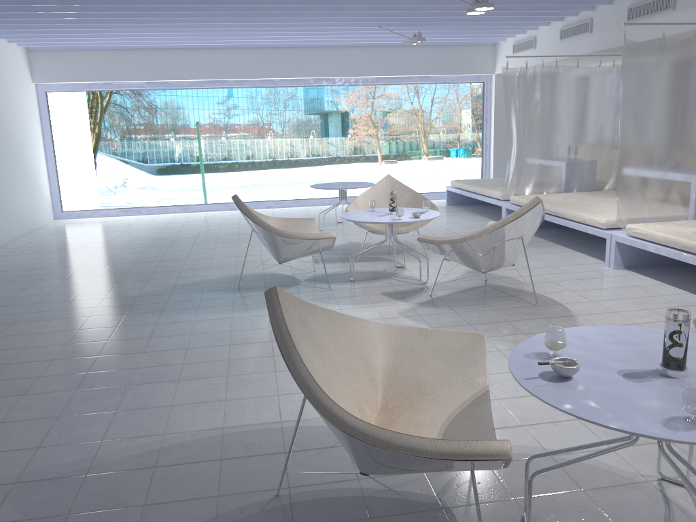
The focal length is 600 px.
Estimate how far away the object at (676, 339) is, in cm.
171.2
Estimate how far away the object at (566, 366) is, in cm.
172.9
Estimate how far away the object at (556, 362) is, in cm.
172.5
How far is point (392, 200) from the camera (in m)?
4.949
